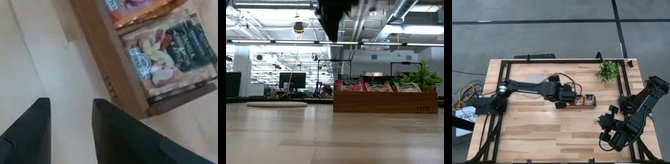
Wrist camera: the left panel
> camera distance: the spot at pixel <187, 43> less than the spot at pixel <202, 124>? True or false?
True
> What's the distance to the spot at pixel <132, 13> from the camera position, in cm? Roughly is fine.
30 cm
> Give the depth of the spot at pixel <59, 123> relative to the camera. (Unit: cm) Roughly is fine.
30 cm
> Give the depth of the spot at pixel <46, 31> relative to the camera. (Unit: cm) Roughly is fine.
31 cm
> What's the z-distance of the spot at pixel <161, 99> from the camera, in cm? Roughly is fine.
30 cm
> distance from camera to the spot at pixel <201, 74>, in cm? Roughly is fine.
30 cm
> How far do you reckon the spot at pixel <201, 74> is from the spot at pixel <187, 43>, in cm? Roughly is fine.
3 cm
